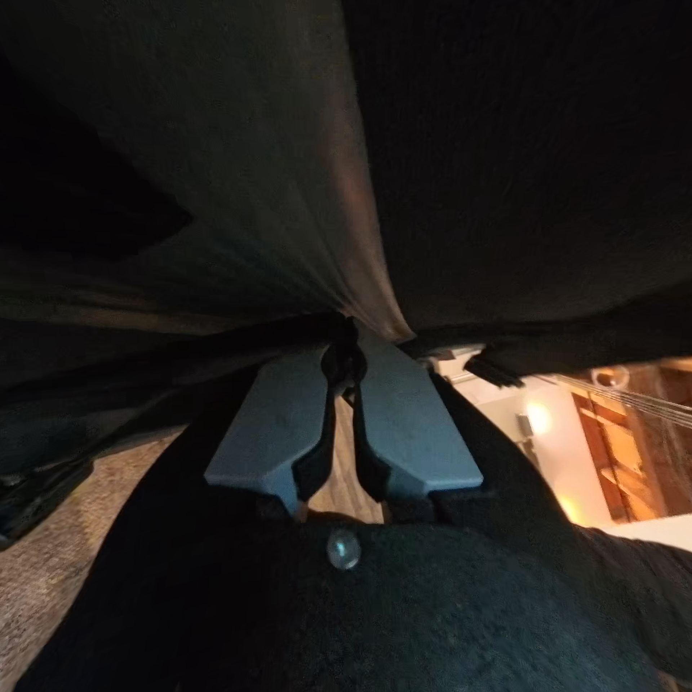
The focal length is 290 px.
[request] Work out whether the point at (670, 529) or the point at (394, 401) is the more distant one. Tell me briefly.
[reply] Farther: the point at (670, 529)
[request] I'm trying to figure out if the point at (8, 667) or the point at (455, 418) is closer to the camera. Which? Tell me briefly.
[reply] The point at (455, 418) is closer to the camera.
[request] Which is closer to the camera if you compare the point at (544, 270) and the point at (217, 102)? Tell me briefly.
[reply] The closer one is the point at (217, 102).
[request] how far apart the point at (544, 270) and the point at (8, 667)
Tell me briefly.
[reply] 726mm
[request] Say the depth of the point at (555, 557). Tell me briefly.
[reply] It's about 52mm away.
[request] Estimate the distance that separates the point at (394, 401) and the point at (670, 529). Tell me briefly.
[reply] Estimated: 3297mm.
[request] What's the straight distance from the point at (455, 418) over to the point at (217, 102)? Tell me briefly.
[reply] It's about 81mm.
